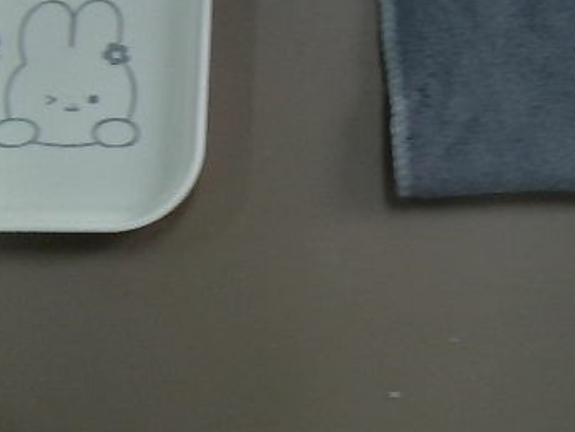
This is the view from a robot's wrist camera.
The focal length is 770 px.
1. camera to the point at column 132, row 158 distance pls
Give it in metres.
0.321
2. How far are the point at column 165, row 54 and the point at column 200, row 336 from each other? Give it in metres.
0.117
3. Estimate how far from the lens the point at column 200, row 336 is. Give it in metres.
0.310
4. Give me the range from the camera to the point at column 550, row 351. Give it in metres.
0.294
5. Camera distance of the point at column 165, row 54? Give it in metres.
0.325
6. Please estimate how far the point at column 276, row 14 lies from the point at column 550, row 351. Give it in metres.
0.178
